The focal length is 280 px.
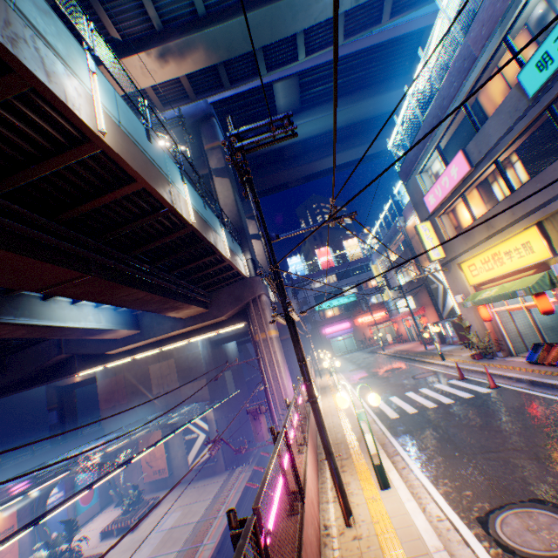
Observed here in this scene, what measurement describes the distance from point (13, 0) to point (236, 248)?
50.1ft

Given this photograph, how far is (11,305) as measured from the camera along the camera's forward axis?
483 inches

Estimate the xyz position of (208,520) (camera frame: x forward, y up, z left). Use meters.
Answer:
(19.27, -16.71, 4.85)

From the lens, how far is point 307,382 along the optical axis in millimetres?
5992

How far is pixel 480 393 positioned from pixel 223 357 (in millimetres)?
30939

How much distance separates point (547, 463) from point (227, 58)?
24780 mm

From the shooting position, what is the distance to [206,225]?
13.6 meters

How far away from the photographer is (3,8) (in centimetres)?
473

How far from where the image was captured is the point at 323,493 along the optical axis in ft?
22.1

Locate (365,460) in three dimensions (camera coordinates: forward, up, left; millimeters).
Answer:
(7805, -5085, -2427)

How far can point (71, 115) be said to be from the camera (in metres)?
5.85

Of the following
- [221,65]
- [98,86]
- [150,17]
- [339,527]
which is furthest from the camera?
[221,65]

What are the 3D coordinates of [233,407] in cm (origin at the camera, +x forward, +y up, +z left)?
(3500, -1613, 574)

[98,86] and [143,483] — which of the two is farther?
[143,483]

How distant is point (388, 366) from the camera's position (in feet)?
76.6

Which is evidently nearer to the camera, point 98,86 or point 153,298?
point 98,86

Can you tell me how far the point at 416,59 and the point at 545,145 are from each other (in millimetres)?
23402

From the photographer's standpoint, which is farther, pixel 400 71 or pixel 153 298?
pixel 400 71

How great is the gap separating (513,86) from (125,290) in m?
16.6

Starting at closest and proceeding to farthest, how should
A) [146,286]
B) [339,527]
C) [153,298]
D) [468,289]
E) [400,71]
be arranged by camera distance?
1. [339,527]
2. [146,286]
3. [153,298]
4. [468,289]
5. [400,71]

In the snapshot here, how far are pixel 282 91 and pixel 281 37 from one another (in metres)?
7.09

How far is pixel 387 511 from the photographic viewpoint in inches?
216

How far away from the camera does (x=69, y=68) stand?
6.09m
